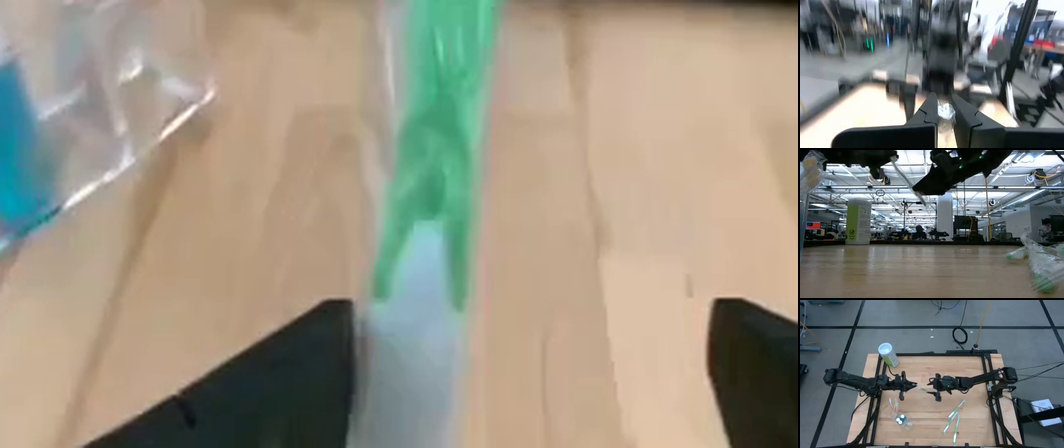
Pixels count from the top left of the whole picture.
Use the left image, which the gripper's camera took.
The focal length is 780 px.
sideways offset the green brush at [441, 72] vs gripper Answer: left by 0.5 inches
